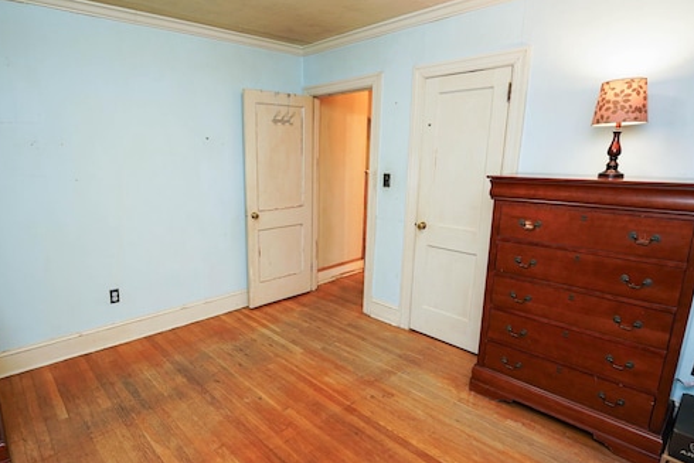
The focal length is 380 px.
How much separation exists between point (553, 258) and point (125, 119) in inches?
117

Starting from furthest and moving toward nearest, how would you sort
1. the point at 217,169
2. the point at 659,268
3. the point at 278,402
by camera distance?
the point at 217,169 → the point at 278,402 → the point at 659,268

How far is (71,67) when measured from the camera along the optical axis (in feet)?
8.06

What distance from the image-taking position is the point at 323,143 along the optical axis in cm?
439

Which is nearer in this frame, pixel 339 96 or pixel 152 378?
pixel 152 378

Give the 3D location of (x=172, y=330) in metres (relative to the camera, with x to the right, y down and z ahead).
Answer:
(-1.52, 0.86, 3.13)

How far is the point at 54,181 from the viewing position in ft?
8.05

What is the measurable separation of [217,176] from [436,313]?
2.22 meters

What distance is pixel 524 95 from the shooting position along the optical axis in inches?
102

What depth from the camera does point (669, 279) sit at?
1873mm

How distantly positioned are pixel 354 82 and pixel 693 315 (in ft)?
9.11

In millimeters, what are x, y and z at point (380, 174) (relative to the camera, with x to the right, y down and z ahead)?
(269, -489, 3398)

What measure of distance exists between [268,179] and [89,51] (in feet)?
5.49

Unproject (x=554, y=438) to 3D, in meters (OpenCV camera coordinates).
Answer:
(1.10, 1.11, 2.14)

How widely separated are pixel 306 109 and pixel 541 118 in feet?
6.88

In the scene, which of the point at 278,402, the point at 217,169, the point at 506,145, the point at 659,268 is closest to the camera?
the point at 659,268

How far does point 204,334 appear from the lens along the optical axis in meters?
3.09

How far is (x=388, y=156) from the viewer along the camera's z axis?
332 centimetres

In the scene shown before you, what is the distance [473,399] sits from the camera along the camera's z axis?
7.97 feet

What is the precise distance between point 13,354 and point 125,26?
2446mm

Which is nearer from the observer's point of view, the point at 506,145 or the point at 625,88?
the point at 625,88

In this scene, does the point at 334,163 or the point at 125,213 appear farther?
the point at 334,163

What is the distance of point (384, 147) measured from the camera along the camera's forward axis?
10.9ft
